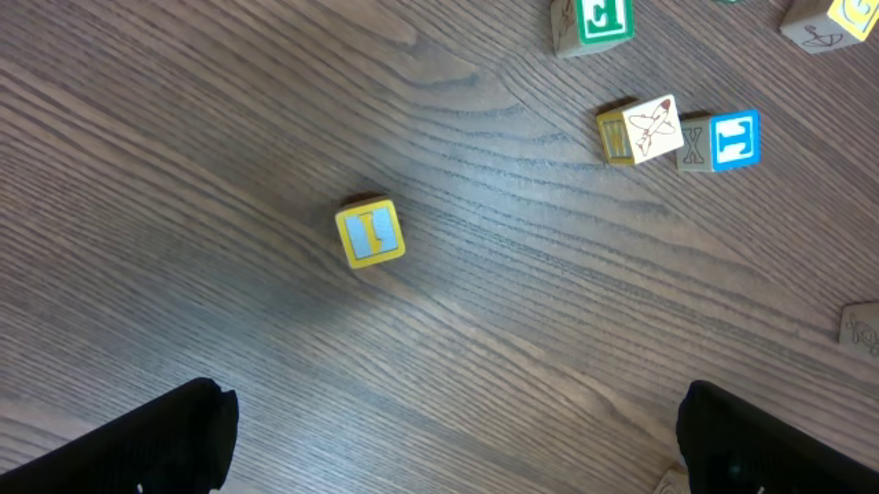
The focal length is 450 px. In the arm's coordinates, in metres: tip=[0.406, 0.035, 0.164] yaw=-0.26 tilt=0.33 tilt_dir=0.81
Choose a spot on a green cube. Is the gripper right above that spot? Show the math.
Green cube: at (591, 21)
Spot straight below the gripper: (392, 258)
Gap right in the image ≈ 0.099 m
Gap up in the image ≈ 0.125 m
Image right, in the arm's axes = (cos(yaw), sin(yaw)) = (cos(-0.26), sin(-0.26)) = (0.966, -0.257)
Image up, in the arm's axes = (-sin(yaw), cos(yaw)) = (0.257, 0.966)
Move = gap right × image right + gap up × image up = 0.099 × (0.966, -0.257) + 0.125 × (0.257, 0.966) = (0.128, 0.095) m
Goal = tip + move = (0.406, 0.035) + (0.128, 0.095) = (0.534, 0.130) m
Length of the move = √(0.128² + 0.095²) = 0.159 m
Lined up (within 0.02 m)? 0.159 ≥ 0.02, so no
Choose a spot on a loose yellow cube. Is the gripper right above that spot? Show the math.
Loose yellow cube: at (370, 232)
Spot straight below the gripper: (392, 258)
Gap right in the image ≈ -0.012 m
Gap up in the image ≈ 0.018 m
Image right, in the arm's axes = (cos(yaw), sin(yaw)) = (cos(-0.26), sin(-0.26)) = (0.966, -0.257)
Image up, in the arm's axes = (-sin(yaw), cos(yaw)) = (0.257, 0.966)
Move = gap right × image right + gap up × image up = -0.012 × (0.966, -0.257) + 0.018 × (0.257, 0.966) = (-0.007, 0.020) m
Goal = tip + move = (0.406, 0.035) + (-0.007, 0.020) = (0.399, 0.055) m
Length of the move = √((-0.007)² + 0.020²) = 0.021 m
Lined up (within 0.02 m)? 0.021 ≥ 0.02, so no
